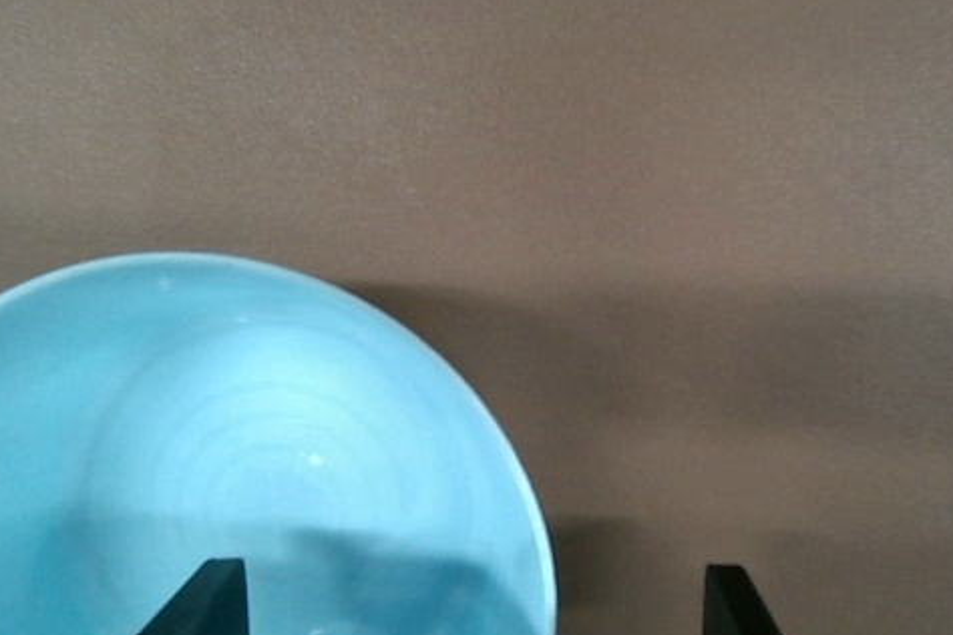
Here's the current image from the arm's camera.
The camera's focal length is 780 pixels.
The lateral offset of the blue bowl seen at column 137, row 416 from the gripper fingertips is 73 mm left.
